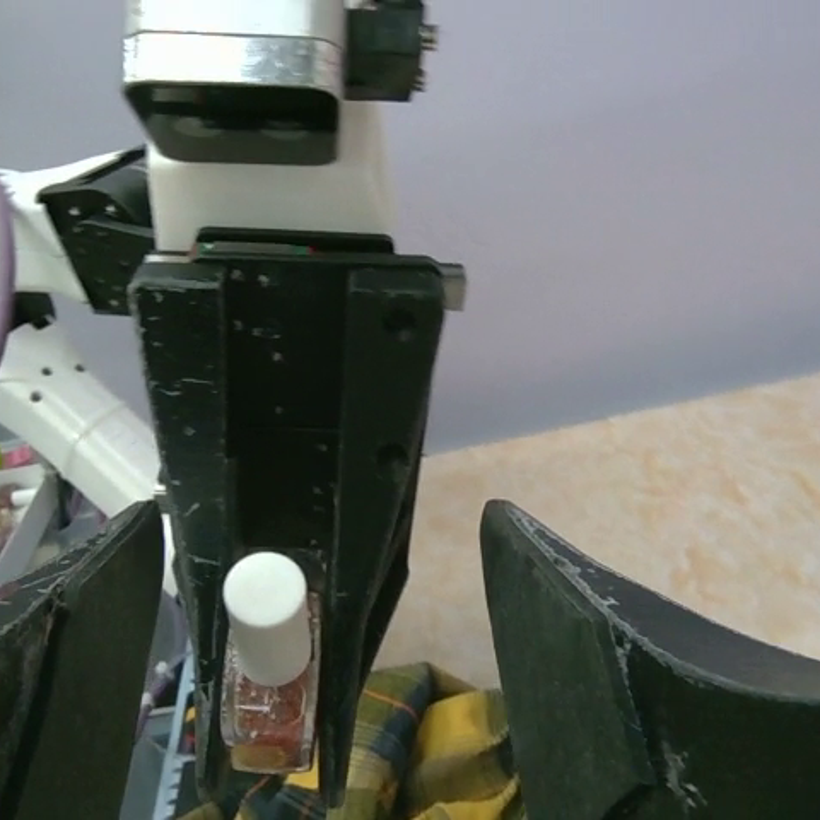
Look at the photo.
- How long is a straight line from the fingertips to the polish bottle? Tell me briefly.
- Around 1.2 in to the polish bottle.
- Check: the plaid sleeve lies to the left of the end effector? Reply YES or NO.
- NO
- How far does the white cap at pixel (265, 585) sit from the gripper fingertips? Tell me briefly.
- Distance is 0.8 in.
